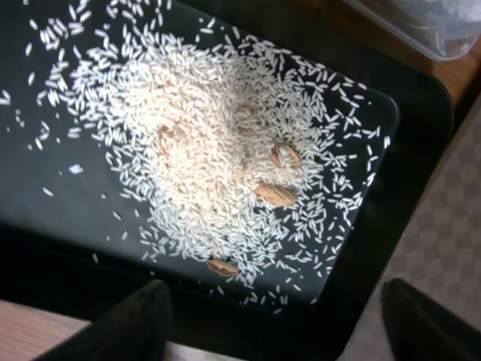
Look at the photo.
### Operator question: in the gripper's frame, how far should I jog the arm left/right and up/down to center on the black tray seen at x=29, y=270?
Aligning the claw with the black tray seen at x=29, y=270 in the end effector's frame takes 13.9 cm to the left and 5.4 cm down.

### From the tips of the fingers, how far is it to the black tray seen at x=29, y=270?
The fingertips are 16.5 cm from the black tray seen at x=29, y=270.

